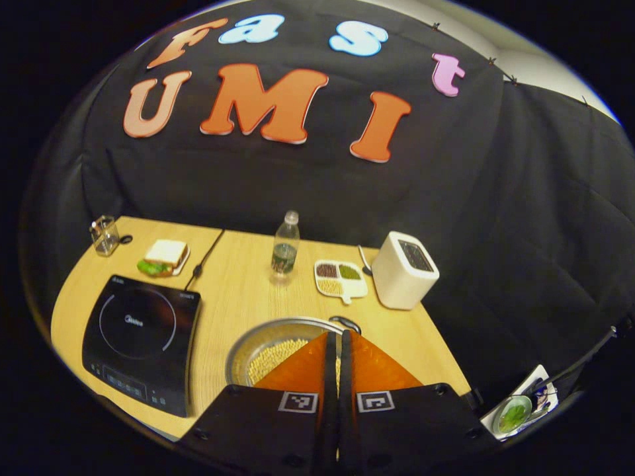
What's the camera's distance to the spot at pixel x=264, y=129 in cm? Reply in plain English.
About 49.6 centimeters from the camera.
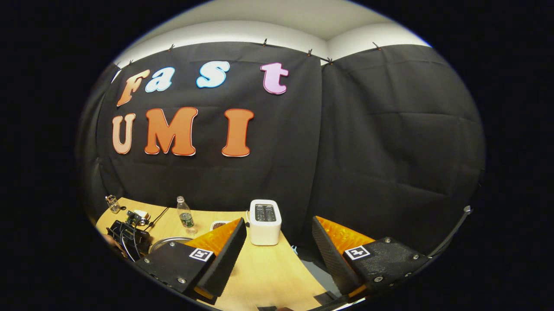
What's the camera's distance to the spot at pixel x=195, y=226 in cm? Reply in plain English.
About 50.9 centimeters from the camera.
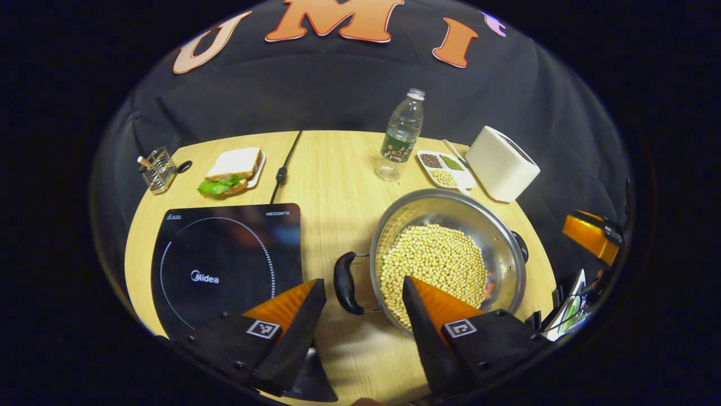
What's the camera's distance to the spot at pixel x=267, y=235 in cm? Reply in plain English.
About 19.6 centimeters from the camera.
